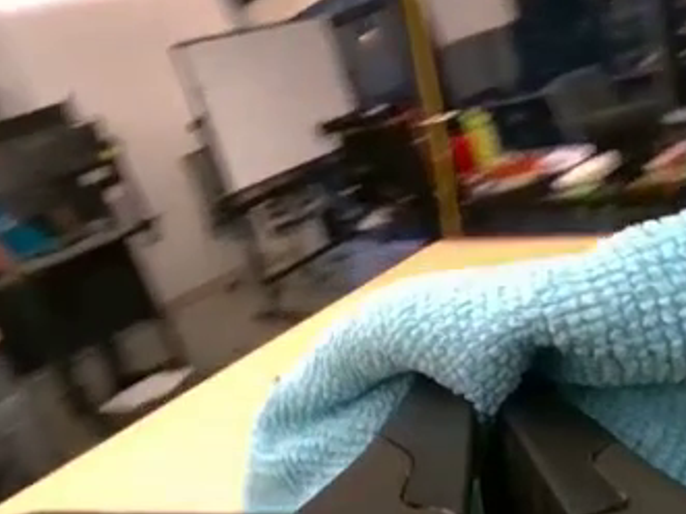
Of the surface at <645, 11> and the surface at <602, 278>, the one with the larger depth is the surface at <645, 11>.
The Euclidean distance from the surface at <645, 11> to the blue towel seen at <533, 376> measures 11.4 feet.
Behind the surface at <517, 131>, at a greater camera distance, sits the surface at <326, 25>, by 2.9 feet.
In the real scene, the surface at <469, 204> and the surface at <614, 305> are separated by 7.7 feet, point to point.
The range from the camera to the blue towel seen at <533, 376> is 0.3 feet.
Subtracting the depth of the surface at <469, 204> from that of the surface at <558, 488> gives -7.6 feet.
